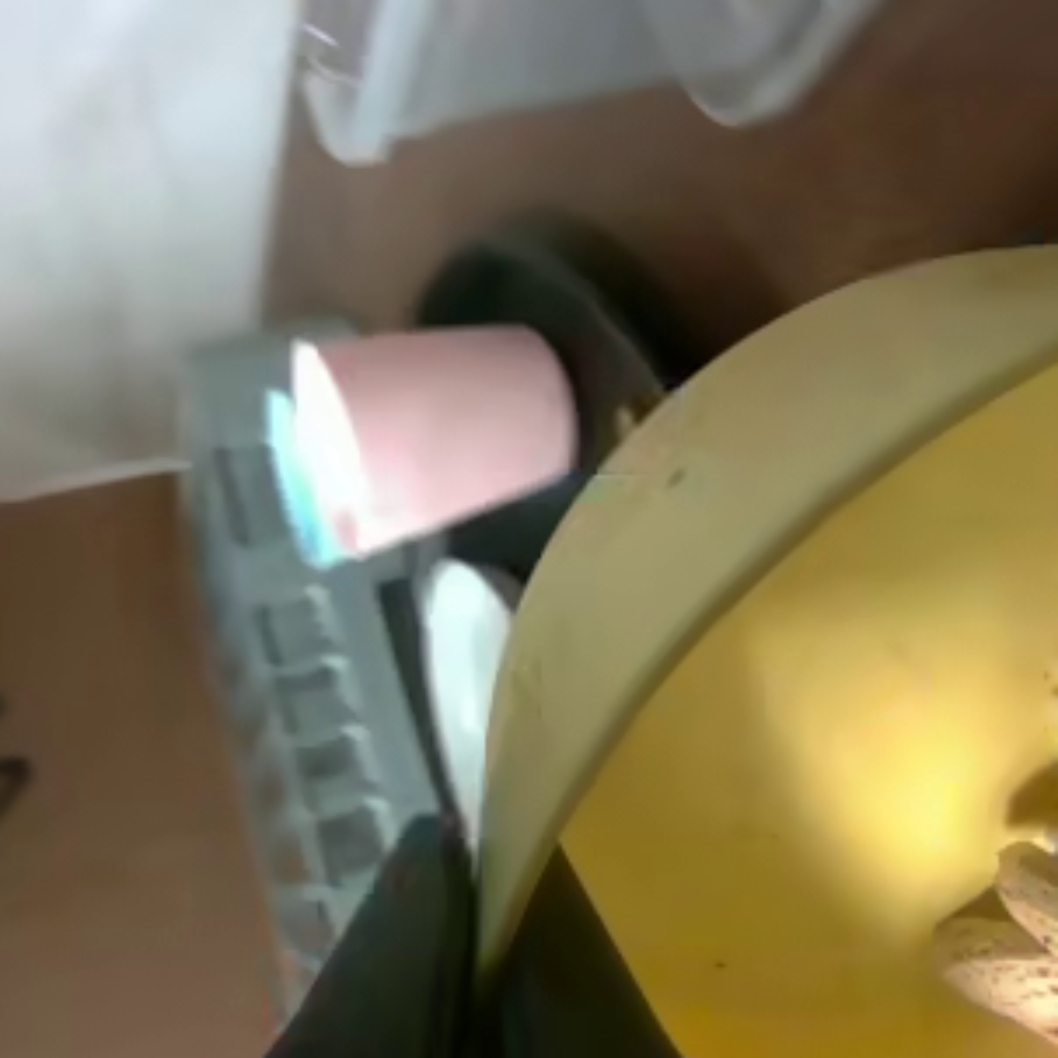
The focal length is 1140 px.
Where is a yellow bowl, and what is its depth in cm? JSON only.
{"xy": [801, 832], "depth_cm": 13.5}
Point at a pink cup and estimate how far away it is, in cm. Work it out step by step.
Location: (434, 413)
Endpoints: (303, 452), (574, 425)
Span in pixels = √((574 - 303)² + (452 - 425)²) = 272 px
True span ≈ 9.7 cm
Distance = focal length × true span / span in pixels = 1140 × 9.7 / 272 = 40.7 cm
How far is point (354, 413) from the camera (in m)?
0.366
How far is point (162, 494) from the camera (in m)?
1.298
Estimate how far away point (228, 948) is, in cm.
114.0
